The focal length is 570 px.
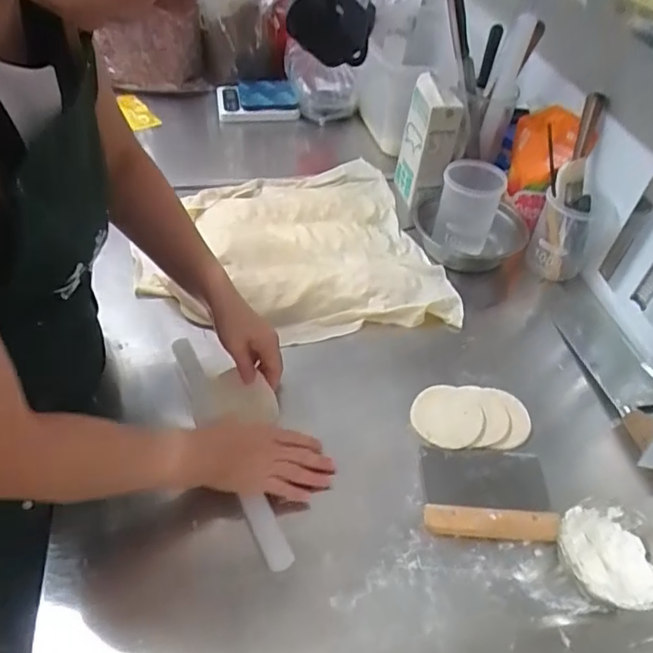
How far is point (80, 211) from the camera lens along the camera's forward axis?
1.531ft

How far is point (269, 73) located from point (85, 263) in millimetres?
999

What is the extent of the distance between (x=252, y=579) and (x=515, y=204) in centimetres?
75.6

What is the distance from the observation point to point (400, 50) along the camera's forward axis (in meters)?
1.25

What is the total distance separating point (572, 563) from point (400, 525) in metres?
0.18

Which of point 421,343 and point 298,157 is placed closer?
point 421,343

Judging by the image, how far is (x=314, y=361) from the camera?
0.81 metres

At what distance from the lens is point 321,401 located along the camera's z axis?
79.7 cm

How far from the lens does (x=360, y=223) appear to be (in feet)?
3.23

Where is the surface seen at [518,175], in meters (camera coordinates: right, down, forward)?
(0.331, -0.261, 0.981)

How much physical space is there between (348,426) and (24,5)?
595mm

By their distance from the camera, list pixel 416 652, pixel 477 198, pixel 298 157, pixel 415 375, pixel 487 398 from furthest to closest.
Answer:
pixel 298 157 > pixel 477 198 > pixel 415 375 > pixel 487 398 > pixel 416 652

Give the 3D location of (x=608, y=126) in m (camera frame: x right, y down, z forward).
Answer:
(0.426, -0.301, 0.858)

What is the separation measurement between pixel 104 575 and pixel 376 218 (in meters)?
0.68

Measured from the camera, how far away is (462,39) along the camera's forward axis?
35.42 inches

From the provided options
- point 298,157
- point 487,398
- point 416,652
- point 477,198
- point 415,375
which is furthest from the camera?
point 298,157

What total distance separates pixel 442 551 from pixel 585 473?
1.311ft

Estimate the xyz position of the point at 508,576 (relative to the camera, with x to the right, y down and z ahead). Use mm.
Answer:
(191, 261, 595)

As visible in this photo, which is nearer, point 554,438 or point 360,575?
point 360,575

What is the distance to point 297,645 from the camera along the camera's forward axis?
0.54 metres

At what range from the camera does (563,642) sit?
0.55 metres

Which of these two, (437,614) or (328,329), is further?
(328,329)

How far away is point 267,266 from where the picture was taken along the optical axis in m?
0.89
